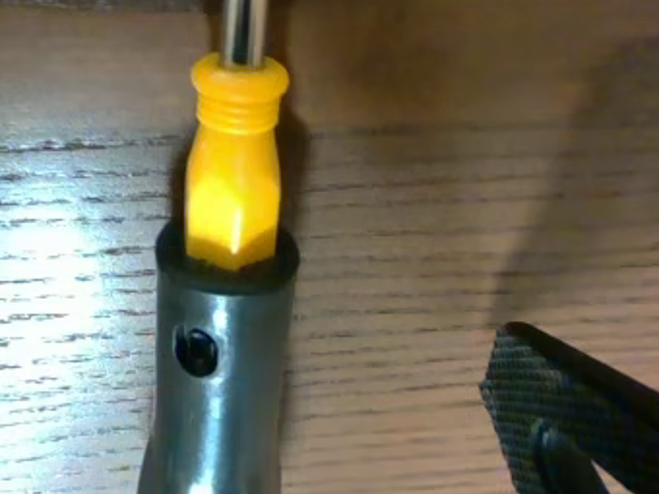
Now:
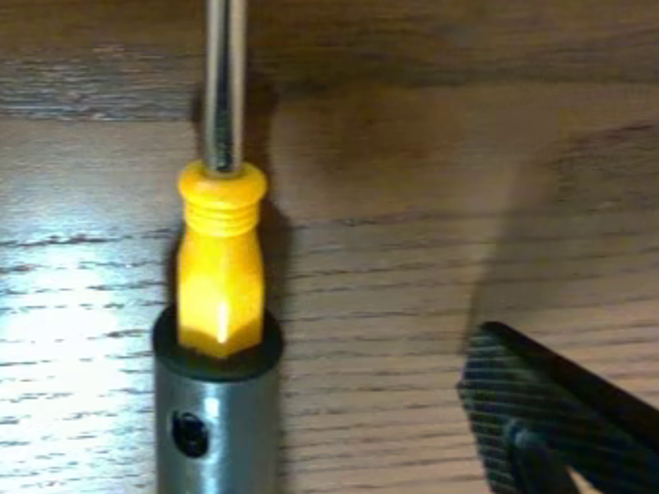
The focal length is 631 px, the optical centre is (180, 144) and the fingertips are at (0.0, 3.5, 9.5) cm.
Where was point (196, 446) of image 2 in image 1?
[203, 364]
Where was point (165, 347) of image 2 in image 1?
[171, 259]
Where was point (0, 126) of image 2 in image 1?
out of view
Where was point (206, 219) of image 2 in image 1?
[222, 115]
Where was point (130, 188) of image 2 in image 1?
[135, 88]
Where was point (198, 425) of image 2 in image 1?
[206, 341]
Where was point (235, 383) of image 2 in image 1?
[247, 296]
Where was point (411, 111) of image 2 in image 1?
[446, 7]
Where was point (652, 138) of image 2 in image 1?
out of view
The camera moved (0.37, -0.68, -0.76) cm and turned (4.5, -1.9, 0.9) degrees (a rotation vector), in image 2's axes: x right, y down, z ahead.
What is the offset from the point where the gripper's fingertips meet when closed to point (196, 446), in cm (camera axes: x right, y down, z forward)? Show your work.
Same point in image 1: (203, 364)
Lens distortion: small
With the camera's turn undone = (203, 364) rotated by (-4.5, 1.9, -0.9) degrees = (229, 421)
Disparity in x = 229 − 196 = 33 px
Pixels from centre = 229 − 180 = 49 px
Depth = (focal length × move right − pixels from centre × move ahead) ÷ disparity = (631 × 0.37 − 49 × (-0.76)) ÷ 33 = (233.47 − (-37.24)) ÷ 33 = 270.71 ÷ 33 = 8.2 cm
Right of the camera = (x − centre x) × depth ÷ focal length = (196 − 180) × 8.2 ÷ 631 = 0.2 cm
Down from the camera = (y − centre y) × depth ÷ focal length = (446 − 144) × 8.2 ÷ 631 = 3.9 cm
From the fingertips = (right, down, depth) − fingertips = (0.2, 3.9, 8.2) − (0.0, 3.5, 9.5) = (0.2, 0.4, -1.3) cm
Between the fingers? yes
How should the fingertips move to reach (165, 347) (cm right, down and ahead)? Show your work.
Same point in image 1: (171, 259)
Lens distortion: small
With the camera's turn undone = (171, 259) rotated by (-4.5, 1.9, -0.9) degrees = (194, 311)
Disparity in y = 311 − 347 = -36 px
Pixels from centre = 311 − 144 = 167 px
Depth = (focal length × move down − pixels from centre × move ahead) ÷ disparity = (631 × (-0.68) − 167 × (-0.76)) ÷ (-36) = (-429.08 − (-126.92)) ÷ (-36) = -302.16 ÷ (-36) = 8.4 cm
Right of the camera = (x − centre x) × depth ÷ focal length = (165 − 180) × 8.4 ÷ 631 = -0.2 cm
Down from the camera = (y − centre y) × depth ÷ focal length = (347 − 144) × 8.4 ÷ 631 = 2.7 cm
From the fingertips = (right, down, depth) − fingertips = (-0.2, 2.7, 8.4) − (0.0, 3.5, 9.5) = (-0.2, -0.8, -1.1) cm
Between the fingers? maybe
